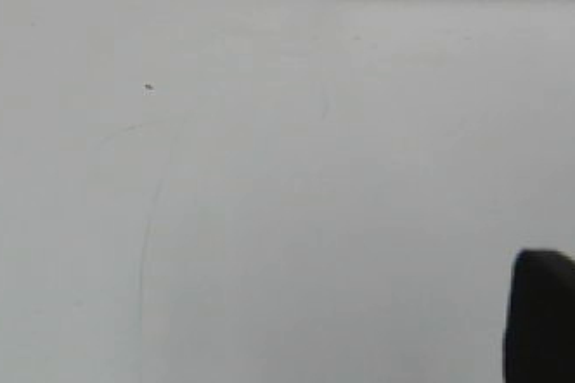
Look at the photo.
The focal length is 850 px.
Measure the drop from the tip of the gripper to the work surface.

9.6 inches

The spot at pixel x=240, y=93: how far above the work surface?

0.0 inches

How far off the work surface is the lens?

14.1 inches

